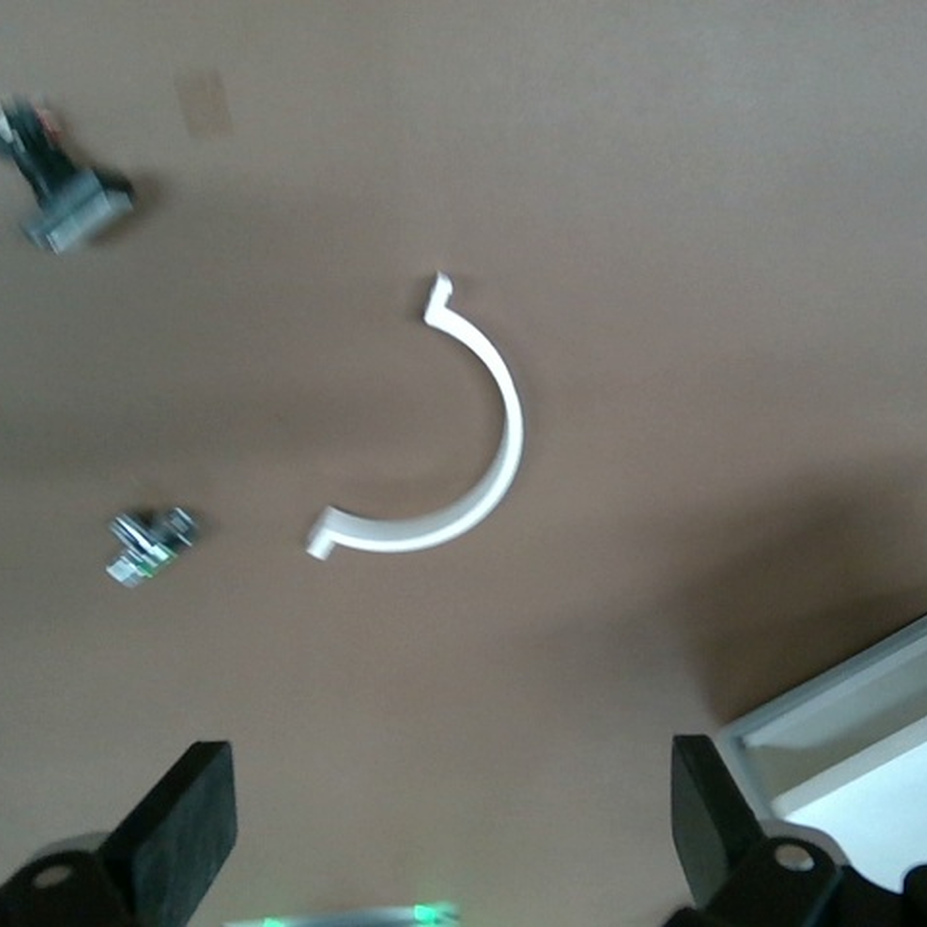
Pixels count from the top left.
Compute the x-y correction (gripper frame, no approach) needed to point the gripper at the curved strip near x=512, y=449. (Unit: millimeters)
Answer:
It's 15 mm to the right and 50 mm up in the gripper's frame.
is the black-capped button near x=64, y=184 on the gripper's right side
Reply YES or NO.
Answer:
NO
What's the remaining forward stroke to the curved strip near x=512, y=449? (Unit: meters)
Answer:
Something like 0.312 m.
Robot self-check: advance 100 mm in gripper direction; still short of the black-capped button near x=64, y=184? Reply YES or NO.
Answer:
YES
